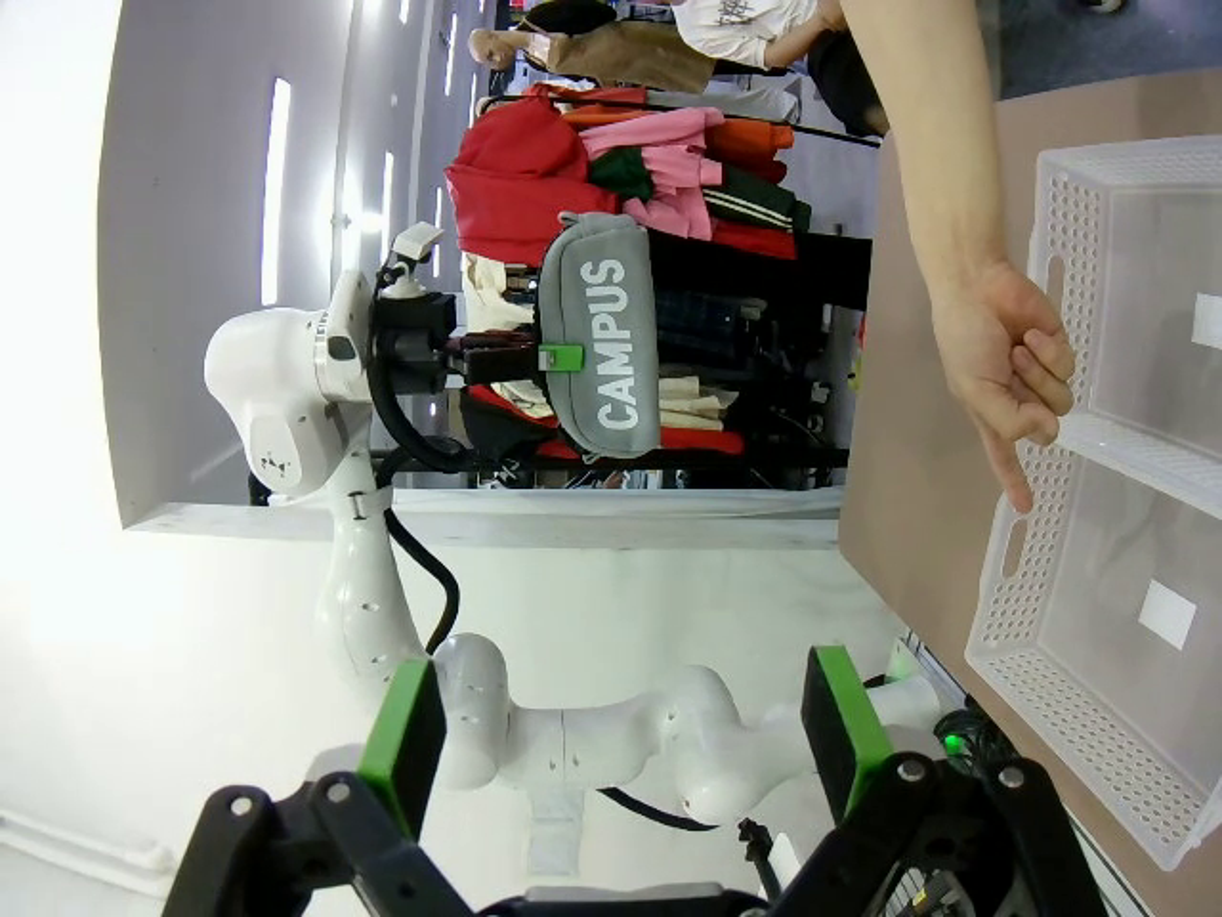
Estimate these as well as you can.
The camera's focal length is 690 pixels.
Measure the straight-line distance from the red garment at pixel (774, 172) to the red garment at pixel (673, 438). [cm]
81.1
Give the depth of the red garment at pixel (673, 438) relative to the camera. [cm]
199.8
